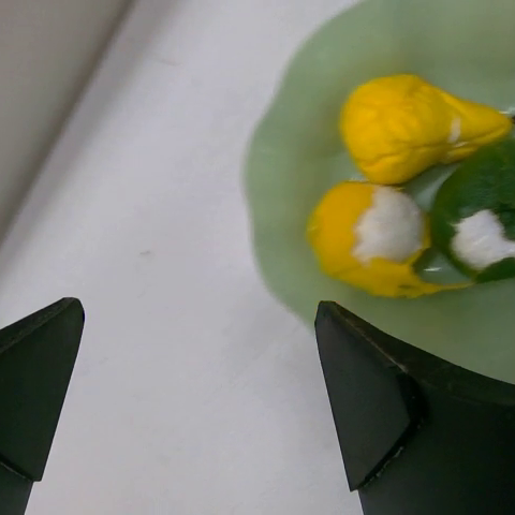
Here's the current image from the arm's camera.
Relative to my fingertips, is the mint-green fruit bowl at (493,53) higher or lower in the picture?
Higher.

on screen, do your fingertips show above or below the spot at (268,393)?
Above.

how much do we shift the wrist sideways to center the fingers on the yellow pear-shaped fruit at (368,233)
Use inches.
3.4 inches to the right.

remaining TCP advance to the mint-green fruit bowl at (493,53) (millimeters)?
144 millimeters.

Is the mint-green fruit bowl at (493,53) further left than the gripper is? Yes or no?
No.

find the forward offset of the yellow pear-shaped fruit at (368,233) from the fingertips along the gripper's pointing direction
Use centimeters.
7.0 centimeters.

